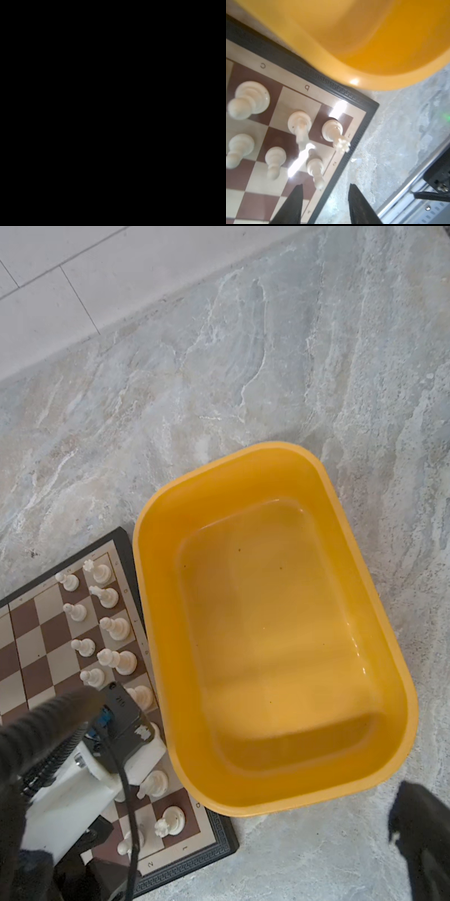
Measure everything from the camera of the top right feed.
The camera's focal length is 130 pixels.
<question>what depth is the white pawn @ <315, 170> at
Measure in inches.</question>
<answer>4 in</answer>
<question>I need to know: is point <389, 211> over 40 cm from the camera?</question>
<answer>No</answer>
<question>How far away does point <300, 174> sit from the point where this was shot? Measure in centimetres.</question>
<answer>11 cm</answer>
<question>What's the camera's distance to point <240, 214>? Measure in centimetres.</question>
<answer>10 cm</answer>
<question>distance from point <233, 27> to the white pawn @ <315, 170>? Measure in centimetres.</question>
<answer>11 cm</answer>
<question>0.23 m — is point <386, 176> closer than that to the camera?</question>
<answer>Yes</answer>
